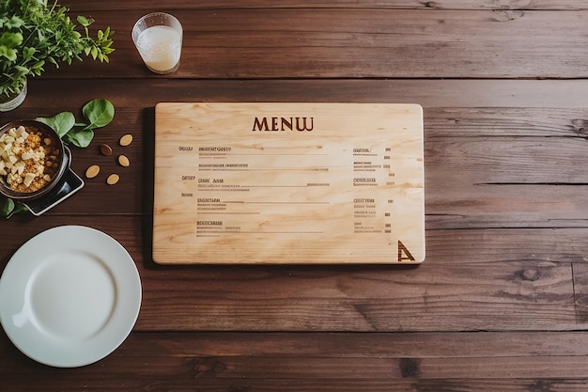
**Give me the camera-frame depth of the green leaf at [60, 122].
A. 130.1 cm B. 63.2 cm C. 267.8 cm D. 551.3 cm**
A

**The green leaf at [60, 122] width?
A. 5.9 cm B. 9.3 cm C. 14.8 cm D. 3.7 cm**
D

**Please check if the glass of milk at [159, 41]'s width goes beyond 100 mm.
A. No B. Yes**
A

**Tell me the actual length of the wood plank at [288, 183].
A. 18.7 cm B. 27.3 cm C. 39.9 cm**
C

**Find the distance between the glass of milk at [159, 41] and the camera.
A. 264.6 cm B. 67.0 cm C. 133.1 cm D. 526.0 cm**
C

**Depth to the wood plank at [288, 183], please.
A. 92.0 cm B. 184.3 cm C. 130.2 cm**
C

